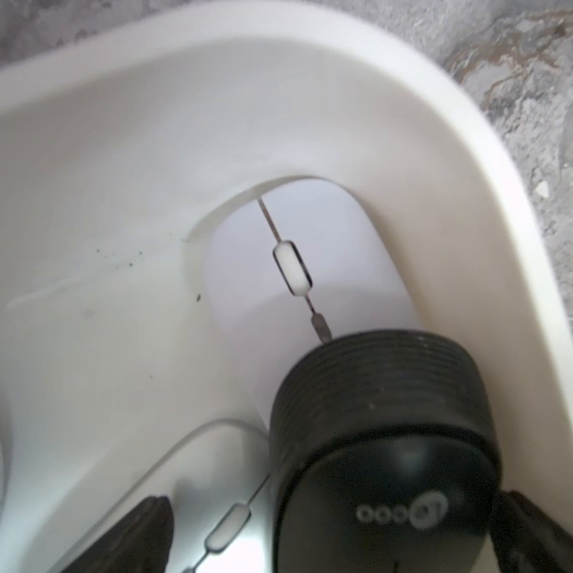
TCP delta to the white mouse at (304, 282):
0.8 centimeters to the left, 4.8 centimeters up and 3.6 centimeters forward
